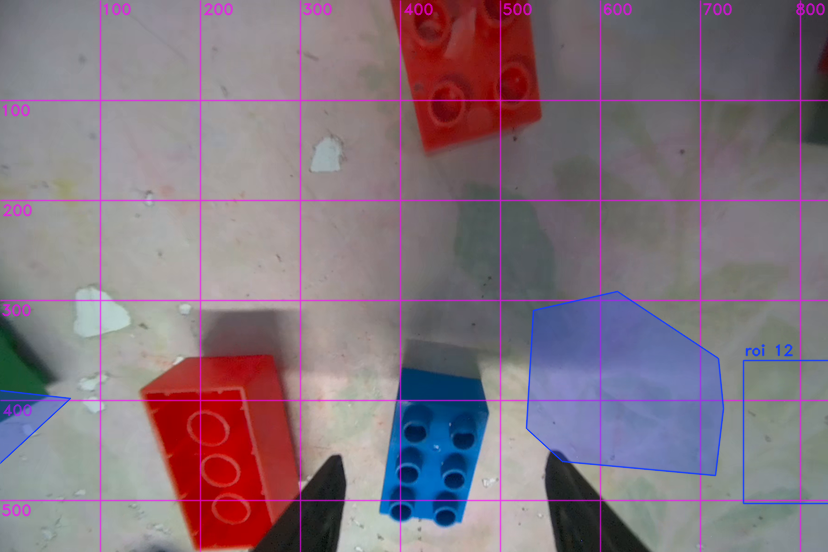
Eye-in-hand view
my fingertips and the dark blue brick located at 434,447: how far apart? Around 14 millimeters
